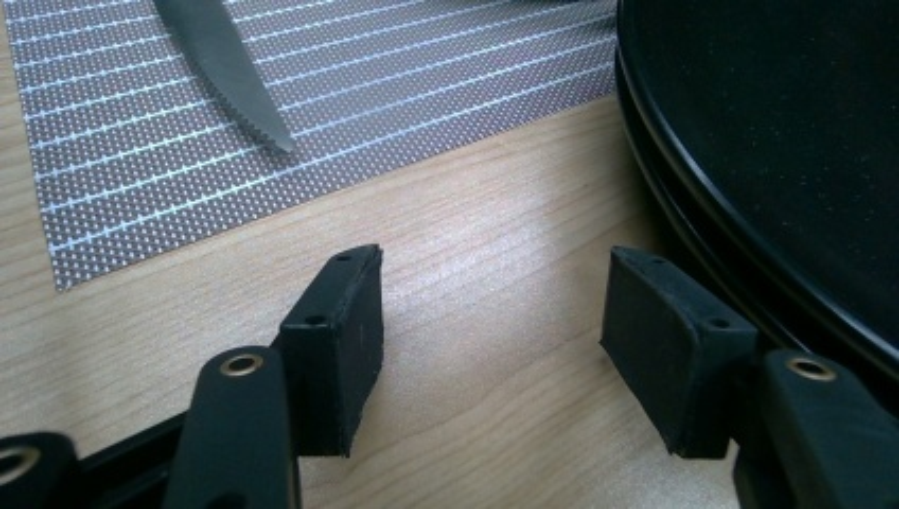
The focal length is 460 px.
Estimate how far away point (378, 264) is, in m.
0.092
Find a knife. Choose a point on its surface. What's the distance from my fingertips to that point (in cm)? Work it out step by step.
Where the fingertips would meet: at (491, 264), depth ≈ 11.2 cm
Knife: at (223, 64), depth ≈ 14.8 cm
Forward = object depth − fingertip depth = 14.8 − 11.2 = 3.6 cm
Right of the fingertips ≈ -8.3 cm
Down from the fingertips ≈ -6.4 cm
Straight-line distance = √(forward² + right² + down²) = √(3.6² + (-8.3)² + (-6.4)²) = 11.1 cm
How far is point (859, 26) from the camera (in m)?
0.164
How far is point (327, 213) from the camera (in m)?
0.125
